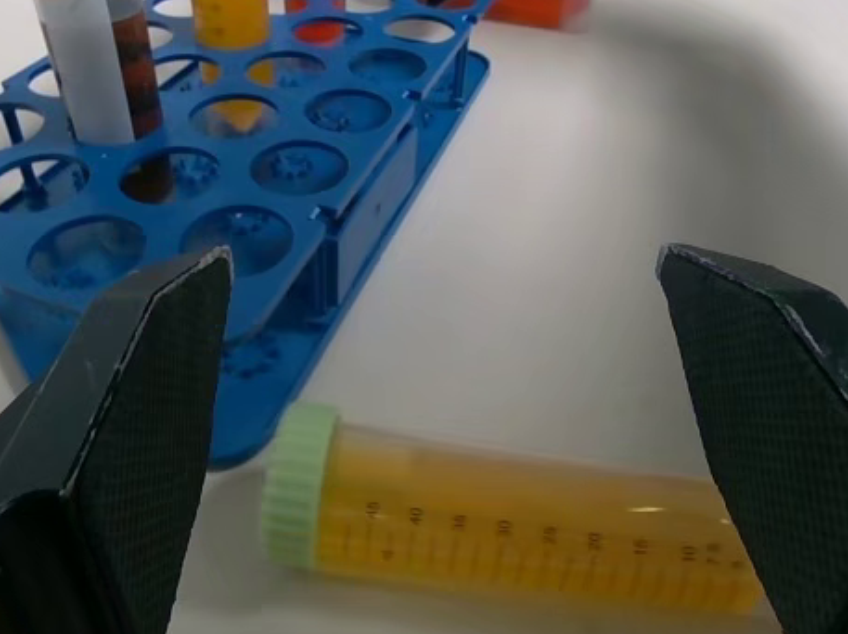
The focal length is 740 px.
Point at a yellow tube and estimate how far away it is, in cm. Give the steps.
Pixel: (529, 521)
Endpoints: (499, 598), (528, 460)
Apparent size = sqrt((528 - 499)^2 + (598 - 460)^2) = 141 px
Physical size: about 2.9 cm
Depth = focal length * physical size / apparent size = 740 * 2.9 / 141 = 15.2 cm
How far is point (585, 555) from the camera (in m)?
0.15
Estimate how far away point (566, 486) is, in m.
0.16
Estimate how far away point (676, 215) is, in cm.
26.4
